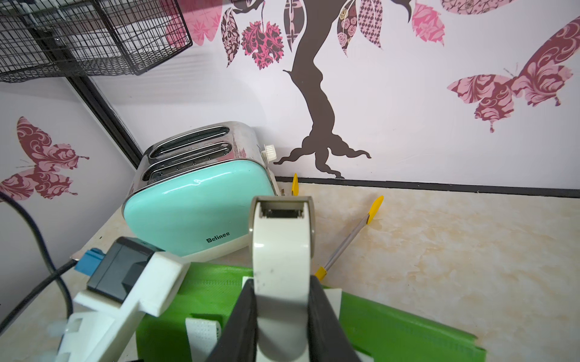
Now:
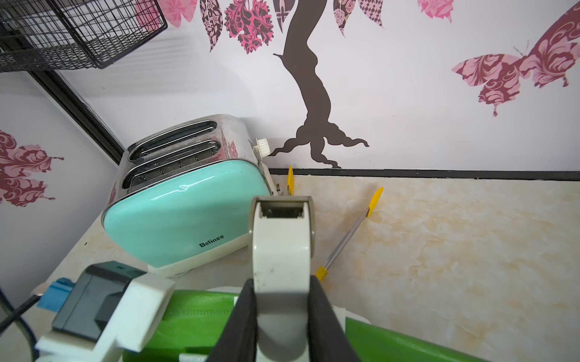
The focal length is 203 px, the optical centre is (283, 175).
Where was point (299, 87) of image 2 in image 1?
[306, 100]
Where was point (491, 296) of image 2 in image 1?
[489, 304]
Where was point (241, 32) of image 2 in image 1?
[255, 50]
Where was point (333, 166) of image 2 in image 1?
[336, 176]
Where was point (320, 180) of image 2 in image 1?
[323, 188]
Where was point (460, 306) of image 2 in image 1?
[457, 312]
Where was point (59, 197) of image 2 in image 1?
[81, 193]
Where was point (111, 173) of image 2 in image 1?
[128, 175]
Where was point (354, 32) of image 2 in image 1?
[356, 53]
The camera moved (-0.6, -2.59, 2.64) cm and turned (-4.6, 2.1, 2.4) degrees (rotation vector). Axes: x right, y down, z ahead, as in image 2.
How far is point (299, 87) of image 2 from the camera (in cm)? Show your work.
In image 1: (306, 100)
Lens distortion: small, but non-square pixels can throw off triangulation
Estimated depth ≈ 41.7 cm
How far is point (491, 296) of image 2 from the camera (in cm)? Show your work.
In image 1: (489, 304)
Lens distortion: small, but non-square pixels can throw off triangulation
Estimated depth ≈ 30.7 cm
